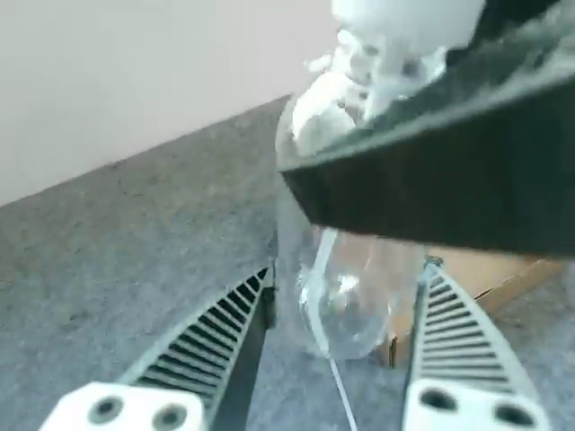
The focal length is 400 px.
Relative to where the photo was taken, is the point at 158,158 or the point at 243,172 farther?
the point at 158,158

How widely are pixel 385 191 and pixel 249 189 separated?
332 millimetres

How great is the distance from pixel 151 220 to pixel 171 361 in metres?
0.313

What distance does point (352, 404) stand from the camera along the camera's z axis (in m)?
0.244

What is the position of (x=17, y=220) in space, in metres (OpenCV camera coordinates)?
(-0.278, 0.006, 0.419)

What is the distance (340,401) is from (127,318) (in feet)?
0.568

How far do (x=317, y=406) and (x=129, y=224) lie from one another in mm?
244

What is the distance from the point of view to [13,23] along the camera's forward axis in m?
0.355

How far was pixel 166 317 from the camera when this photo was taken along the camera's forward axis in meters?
0.308

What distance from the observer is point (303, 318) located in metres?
0.126

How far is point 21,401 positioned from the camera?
0.923ft

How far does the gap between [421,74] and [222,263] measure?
282 millimetres

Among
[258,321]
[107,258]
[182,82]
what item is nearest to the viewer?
[258,321]

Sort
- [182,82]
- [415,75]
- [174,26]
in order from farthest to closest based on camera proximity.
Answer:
[182,82] → [174,26] → [415,75]

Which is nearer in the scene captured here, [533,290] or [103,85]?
[533,290]

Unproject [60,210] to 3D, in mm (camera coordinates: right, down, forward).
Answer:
(-233, -4, 419)

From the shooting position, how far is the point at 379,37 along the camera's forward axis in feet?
0.226

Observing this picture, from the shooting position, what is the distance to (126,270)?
0.347 meters

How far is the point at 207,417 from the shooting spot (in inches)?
3.00

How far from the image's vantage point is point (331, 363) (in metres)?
0.263

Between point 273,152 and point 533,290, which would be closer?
point 533,290

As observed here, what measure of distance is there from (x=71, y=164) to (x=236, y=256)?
24.3 cm

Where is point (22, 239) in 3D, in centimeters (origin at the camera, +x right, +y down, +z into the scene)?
(-26.0, 2.4, 39.9)
